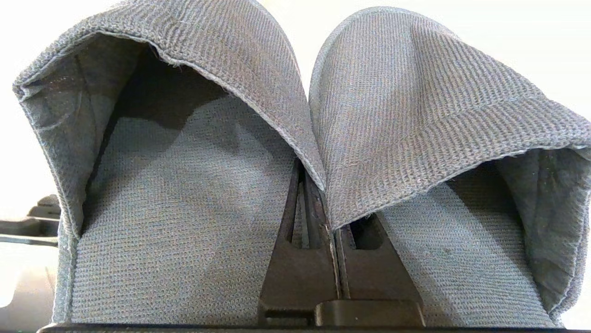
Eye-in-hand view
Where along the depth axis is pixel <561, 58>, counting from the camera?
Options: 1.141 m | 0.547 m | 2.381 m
0.547 m
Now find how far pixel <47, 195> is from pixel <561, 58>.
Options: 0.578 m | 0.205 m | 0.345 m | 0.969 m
0.969 m
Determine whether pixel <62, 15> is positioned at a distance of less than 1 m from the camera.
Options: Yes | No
Yes
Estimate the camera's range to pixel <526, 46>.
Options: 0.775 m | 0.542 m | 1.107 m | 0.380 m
0.542 m
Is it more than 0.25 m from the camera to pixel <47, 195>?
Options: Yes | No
Yes
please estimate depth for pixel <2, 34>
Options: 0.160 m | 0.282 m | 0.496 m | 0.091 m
0.496 m
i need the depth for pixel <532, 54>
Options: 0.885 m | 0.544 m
0.544 m
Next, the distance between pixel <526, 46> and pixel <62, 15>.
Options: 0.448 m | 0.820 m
0.820 m
